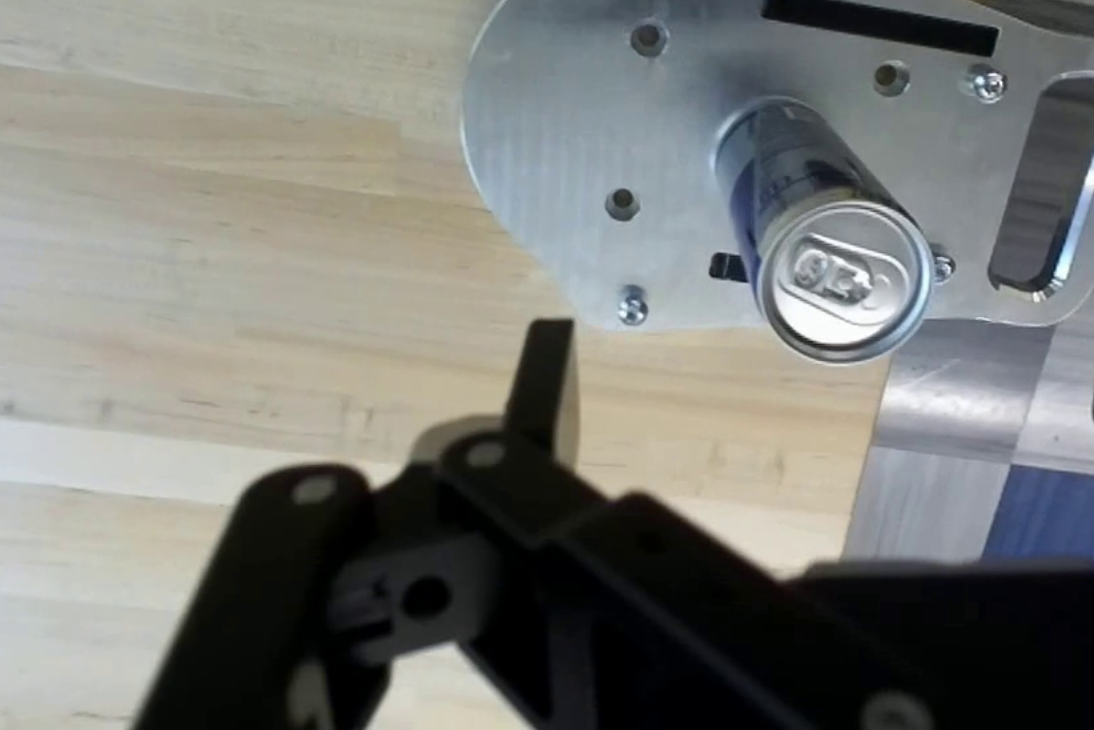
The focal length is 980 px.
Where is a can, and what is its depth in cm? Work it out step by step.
Position in the image: (845, 285)
Endpoints: (753, 289), (876, 179)
Size in the image = sqrt((876 - 753)^2 + (289 - 179)^2) = 165 px
Real size: about 4.8 cm
Depth = focal length * real size / size in the image = 980 * 4.8 / 165 = 28.5 cm
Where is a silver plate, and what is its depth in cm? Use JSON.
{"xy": [578, 92], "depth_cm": 39.6}
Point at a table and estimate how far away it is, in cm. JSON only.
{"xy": [101, 251], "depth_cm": 42.5}
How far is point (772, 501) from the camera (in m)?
0.479
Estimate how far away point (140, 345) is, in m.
0.440
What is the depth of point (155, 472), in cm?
46.3
